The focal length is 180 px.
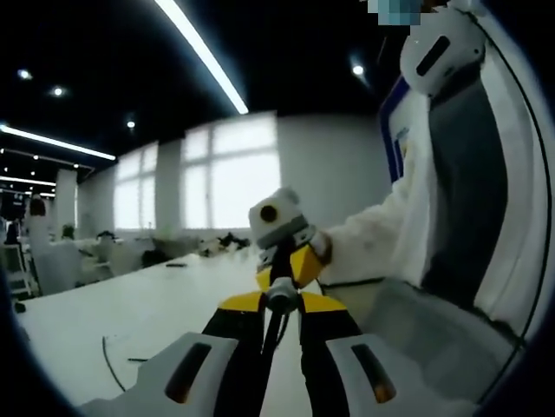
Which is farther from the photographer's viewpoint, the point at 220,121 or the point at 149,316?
the point at 220,121

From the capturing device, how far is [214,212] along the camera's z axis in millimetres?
2604

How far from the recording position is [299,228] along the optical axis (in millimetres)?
252

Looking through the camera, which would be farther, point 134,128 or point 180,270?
point 134,128

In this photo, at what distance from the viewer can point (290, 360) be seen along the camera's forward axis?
0.324 meters

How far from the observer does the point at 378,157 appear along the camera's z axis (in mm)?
2365

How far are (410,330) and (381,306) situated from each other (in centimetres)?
8.4

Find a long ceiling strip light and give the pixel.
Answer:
(204, 56)

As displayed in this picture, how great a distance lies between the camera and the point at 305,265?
0.494 feet

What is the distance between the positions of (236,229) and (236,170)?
0.854 m

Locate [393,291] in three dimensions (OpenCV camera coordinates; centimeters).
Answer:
(18.7, 13.5, 23.9)

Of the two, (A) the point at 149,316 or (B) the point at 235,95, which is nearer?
(A) the point at 149,316

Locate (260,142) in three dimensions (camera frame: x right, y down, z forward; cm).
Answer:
(-28.5, -99.0, 255.0)

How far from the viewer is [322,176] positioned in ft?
8.058

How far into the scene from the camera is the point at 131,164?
2.794 m

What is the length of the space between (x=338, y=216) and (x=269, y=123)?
1.690 metres

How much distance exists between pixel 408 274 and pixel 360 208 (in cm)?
235.8

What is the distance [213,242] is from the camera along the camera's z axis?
5.427ft
